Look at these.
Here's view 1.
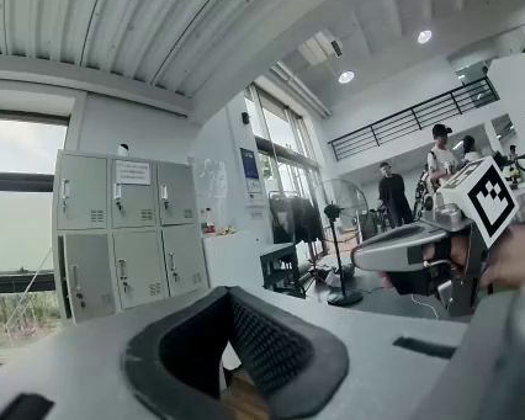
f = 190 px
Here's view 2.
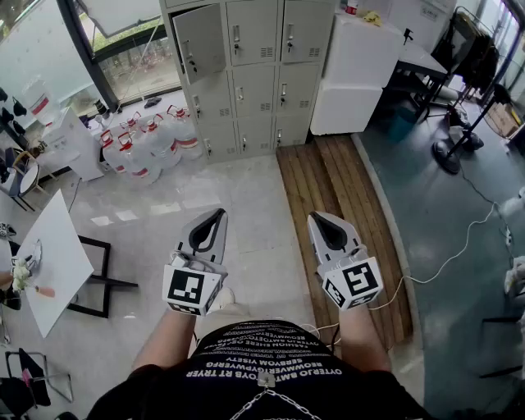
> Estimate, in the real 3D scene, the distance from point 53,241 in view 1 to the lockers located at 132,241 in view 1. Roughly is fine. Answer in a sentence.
Point 53,241 in view 1 and the lockers located at 132,241 in view 1 sit about 43 cm from each other.
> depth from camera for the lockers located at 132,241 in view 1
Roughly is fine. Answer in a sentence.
From the lens, the lockers located at 132,241 in view 1 is about 89 cm away.
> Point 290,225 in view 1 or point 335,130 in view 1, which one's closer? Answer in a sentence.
Looking at point 335,130 in view 1 and point 290,225 in view 1, the camera sits closer to point 290,225 in view 1.
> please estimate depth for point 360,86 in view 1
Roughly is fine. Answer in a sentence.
From the look of it, point 360,86 in view 1 is 545 cm from the camera.
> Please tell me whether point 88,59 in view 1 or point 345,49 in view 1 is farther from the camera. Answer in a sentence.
Ranking point 88,59 in view 1 and point 345,49 in view 1 by depth, the farther comes out as point 345,49 in view 1.
